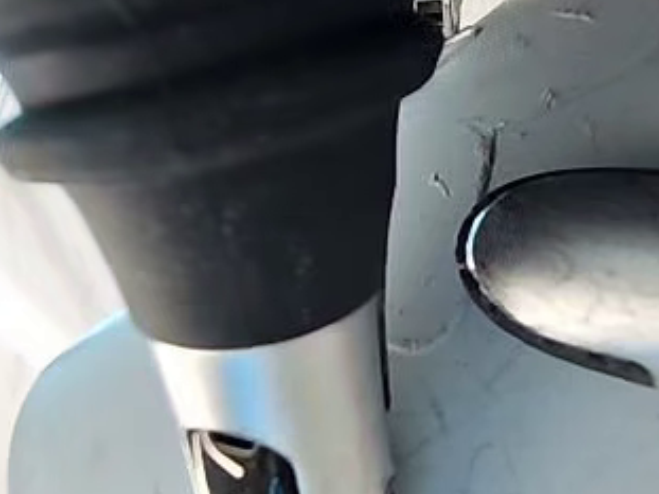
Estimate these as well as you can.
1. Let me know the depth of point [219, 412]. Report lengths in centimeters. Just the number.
6.7
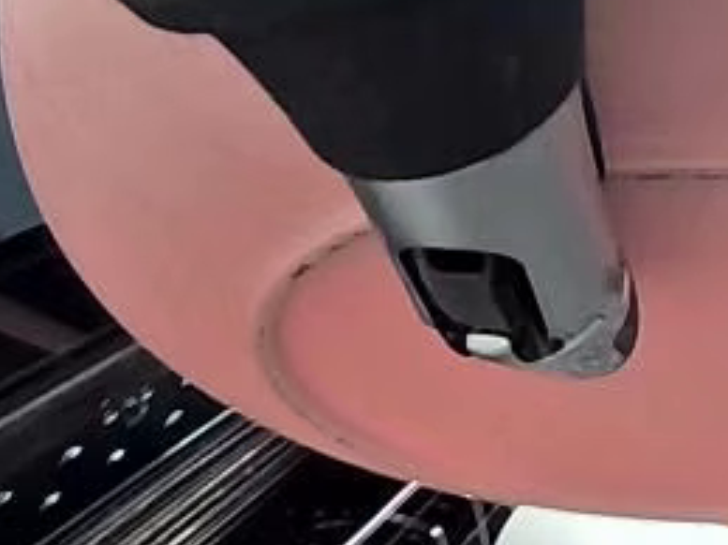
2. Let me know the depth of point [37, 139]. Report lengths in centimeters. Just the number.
13.1
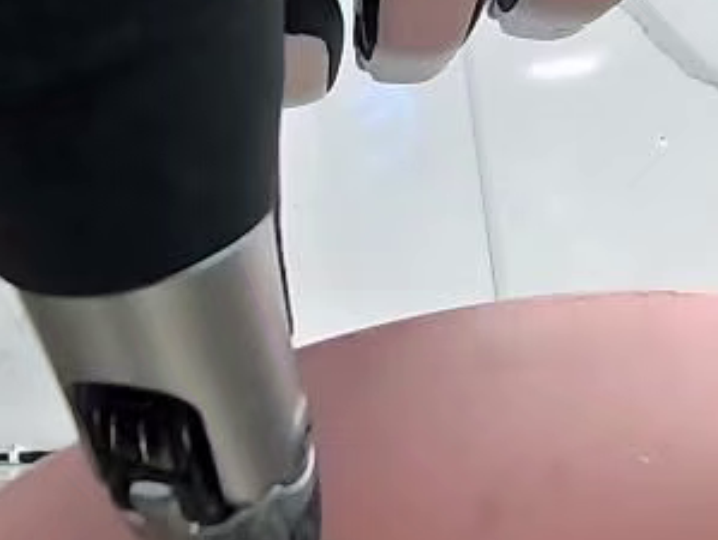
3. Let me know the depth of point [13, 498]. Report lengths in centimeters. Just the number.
10.0
